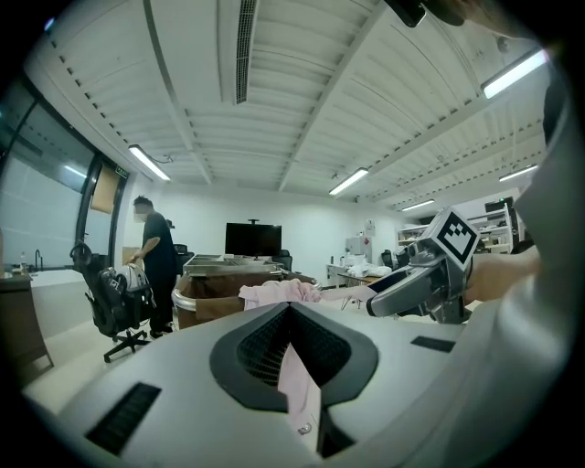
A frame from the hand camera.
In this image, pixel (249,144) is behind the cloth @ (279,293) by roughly 1.90 m.
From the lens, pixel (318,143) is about 2.15 m away.
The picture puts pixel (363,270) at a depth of 2.04 m.
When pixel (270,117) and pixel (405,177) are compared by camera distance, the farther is pixel (405,177).
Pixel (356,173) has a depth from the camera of 2.35 m.
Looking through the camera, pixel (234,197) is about 3.39 m away.
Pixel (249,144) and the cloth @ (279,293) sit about 2.65 m from each other.
